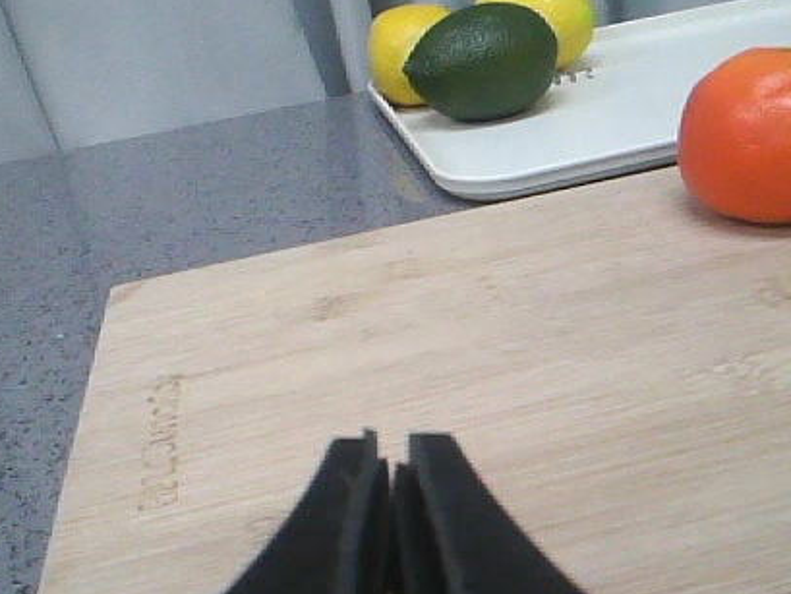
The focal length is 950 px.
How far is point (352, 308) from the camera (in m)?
0.318
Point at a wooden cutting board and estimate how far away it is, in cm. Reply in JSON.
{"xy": [743, 424], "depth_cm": 22.6}
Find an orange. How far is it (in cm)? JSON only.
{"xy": [790, 130], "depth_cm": 30.1}
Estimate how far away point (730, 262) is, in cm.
30.8
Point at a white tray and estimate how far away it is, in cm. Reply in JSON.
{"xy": [606, 120], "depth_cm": 50.9}
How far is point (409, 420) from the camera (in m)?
0.251
